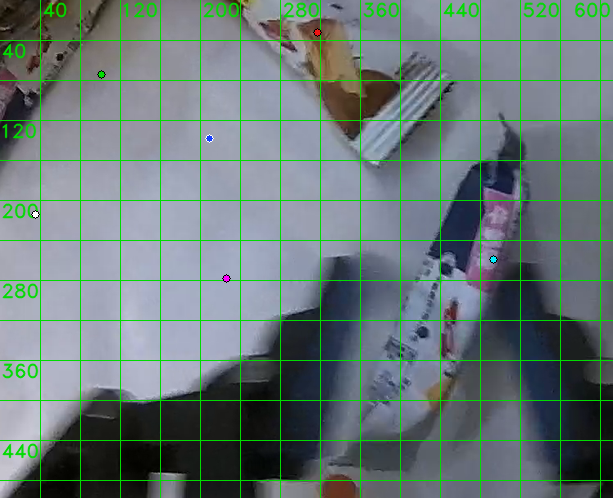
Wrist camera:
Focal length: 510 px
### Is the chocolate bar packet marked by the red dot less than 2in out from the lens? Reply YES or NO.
NO

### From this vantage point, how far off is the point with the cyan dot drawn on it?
4in

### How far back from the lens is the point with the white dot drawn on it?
6in

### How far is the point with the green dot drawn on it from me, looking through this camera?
6in

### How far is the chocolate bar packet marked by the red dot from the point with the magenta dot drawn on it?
3in

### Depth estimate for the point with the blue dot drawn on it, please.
5in

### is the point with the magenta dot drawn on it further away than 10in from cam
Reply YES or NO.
NO

